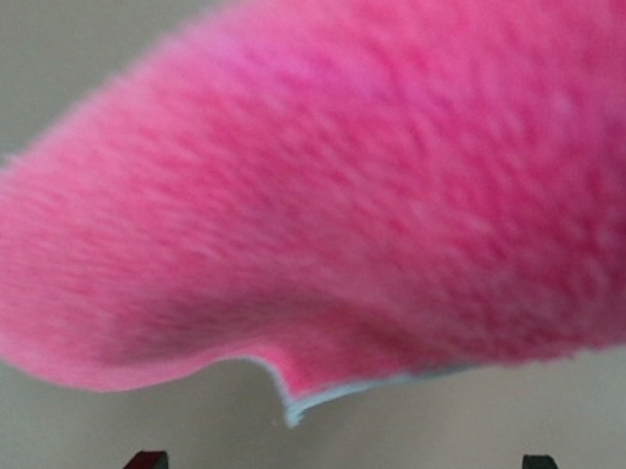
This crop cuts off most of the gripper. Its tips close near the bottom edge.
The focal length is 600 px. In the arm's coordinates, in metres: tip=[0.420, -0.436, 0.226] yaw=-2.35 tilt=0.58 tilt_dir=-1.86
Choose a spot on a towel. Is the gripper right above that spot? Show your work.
Towel: pixel (546, 111)
Spot straight below the gripper: (180, 405)
Offset right in the image ≈ 0.005 m
Offset up in the image ≈ 0.076 m
Image right, in the arm's axes = (cos(yaw), sin(yaw)) = (cos(-2.35), sin(-2.35)) = (-0.703, -0.711)
Image up, in the arm's axes = (-sin(yaw), cos(yaw)) = (0.711, -0.703)
Move = offset right * image right + offset up * image up = 0.005 * (-0.703, -0.711) + 0.076 * (0.711, -0.703) = (0.051, -0.057) m
New position = tip + move = (0.420, -0.436) + (0.051, -0.057) = (0.471, -0.493) m
Distance to move = sqrt(0.051^2 + (-0.057)^2) = 0.076 m
Lined up (within 0.02 m)? 0.076 >= 0.02, so no
